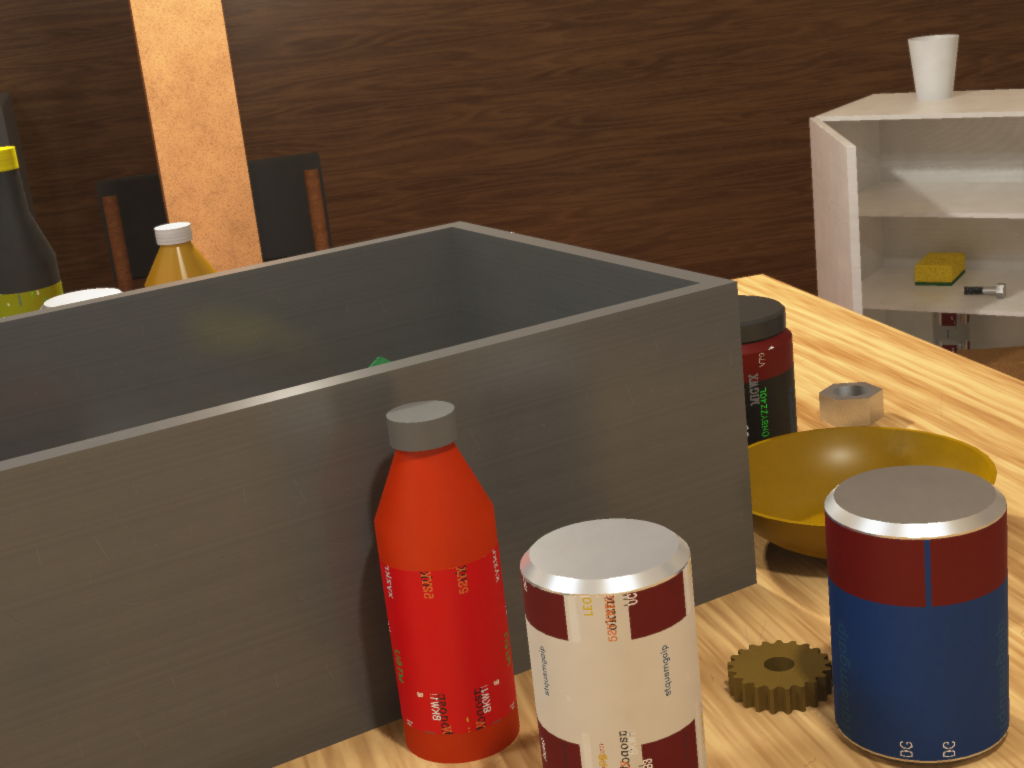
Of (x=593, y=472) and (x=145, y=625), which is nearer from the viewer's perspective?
(x=145, y=625)

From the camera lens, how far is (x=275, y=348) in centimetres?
94.2

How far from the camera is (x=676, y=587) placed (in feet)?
1.80

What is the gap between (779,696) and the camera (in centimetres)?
67.0

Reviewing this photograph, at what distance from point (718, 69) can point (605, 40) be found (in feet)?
1.08

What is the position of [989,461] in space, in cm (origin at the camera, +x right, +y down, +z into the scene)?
(27.1, 4.4, 83.3)

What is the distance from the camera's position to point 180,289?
2.963 feet

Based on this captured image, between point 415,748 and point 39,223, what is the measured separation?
3399 millimetres

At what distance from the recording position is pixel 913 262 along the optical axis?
9.304 ft

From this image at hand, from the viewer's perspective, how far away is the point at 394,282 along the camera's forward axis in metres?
0.98

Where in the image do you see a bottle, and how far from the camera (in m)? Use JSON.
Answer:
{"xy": [444, 593], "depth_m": 0.635}

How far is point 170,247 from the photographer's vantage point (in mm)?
1228

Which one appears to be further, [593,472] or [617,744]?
[593,472]

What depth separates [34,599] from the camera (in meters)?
0.60

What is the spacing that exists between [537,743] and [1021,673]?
227 millimetres

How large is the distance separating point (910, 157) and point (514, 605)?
225.2 centimetres

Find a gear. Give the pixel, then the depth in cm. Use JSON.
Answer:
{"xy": [780, 677], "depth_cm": 67.6}

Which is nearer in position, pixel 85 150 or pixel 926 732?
pixel 926 732

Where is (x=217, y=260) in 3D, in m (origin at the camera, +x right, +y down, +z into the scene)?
(-0.430, -0.180, 2.144)
